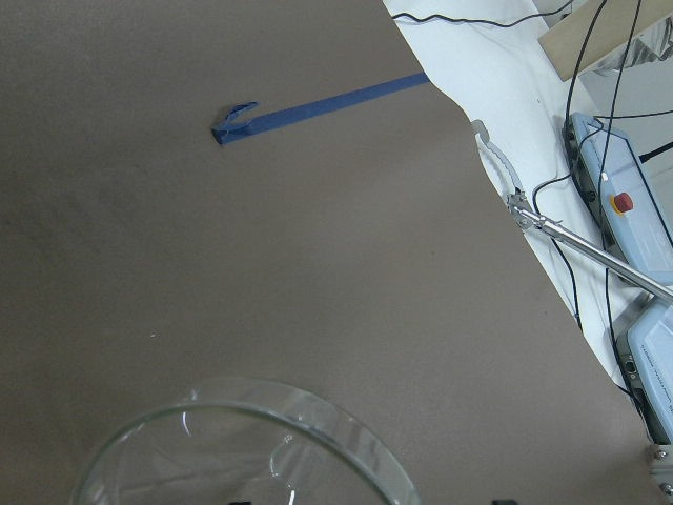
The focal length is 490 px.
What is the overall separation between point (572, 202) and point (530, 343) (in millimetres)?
440

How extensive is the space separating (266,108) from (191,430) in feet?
0.645

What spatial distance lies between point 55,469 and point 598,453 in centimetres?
46.5

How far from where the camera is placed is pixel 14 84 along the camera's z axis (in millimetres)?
217

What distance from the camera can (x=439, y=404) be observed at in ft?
1.124

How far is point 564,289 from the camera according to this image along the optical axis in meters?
0.664

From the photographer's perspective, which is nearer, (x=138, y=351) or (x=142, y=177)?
(x=138, y=351)

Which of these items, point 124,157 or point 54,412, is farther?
point 124,157

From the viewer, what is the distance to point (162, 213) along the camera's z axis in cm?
24.7

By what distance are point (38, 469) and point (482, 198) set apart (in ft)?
1.308

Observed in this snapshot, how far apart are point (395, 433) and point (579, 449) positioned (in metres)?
0.239

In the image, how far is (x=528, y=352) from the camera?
43.7 cm

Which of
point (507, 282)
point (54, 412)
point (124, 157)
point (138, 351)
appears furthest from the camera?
point (507, 282)

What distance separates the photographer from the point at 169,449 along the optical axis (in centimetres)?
21.8

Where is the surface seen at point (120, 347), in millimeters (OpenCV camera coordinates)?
(-96, 41, 216)

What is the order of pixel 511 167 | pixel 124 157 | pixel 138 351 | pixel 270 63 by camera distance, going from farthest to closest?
pixel 511 167 → pixel 270 63 → pixel 124 157 → pixel 138 351

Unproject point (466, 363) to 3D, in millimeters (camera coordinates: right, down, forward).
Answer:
(99, 83, 376)

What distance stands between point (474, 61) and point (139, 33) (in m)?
0.569

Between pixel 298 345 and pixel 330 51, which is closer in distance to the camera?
pixel 298 345

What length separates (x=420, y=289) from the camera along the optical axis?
0.364m

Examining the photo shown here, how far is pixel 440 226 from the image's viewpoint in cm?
40.4

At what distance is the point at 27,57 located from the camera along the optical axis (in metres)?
0.225

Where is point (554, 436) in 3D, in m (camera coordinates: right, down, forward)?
(0.190, 0.158, 0.427)
